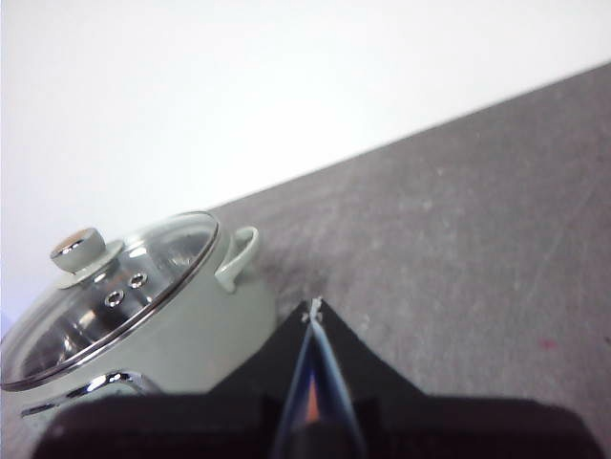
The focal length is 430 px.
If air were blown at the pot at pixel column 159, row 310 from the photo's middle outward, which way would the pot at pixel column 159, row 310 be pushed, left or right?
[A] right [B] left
B
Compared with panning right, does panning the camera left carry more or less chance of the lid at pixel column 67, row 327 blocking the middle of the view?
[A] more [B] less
A
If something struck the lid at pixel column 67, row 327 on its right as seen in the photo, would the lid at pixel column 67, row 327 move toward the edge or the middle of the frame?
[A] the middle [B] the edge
B
